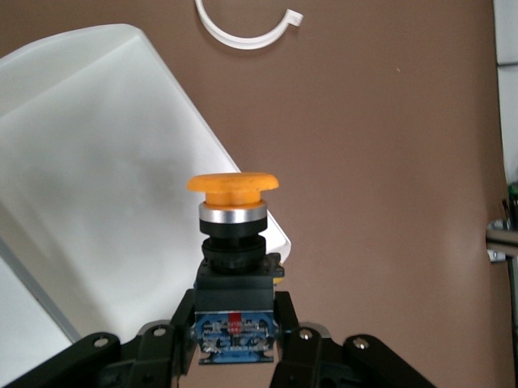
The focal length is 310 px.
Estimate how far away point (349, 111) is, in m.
0.545
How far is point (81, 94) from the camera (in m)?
0.289
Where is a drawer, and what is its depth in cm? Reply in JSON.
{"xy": [97, 185], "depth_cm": 29.1}
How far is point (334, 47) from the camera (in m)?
0.542
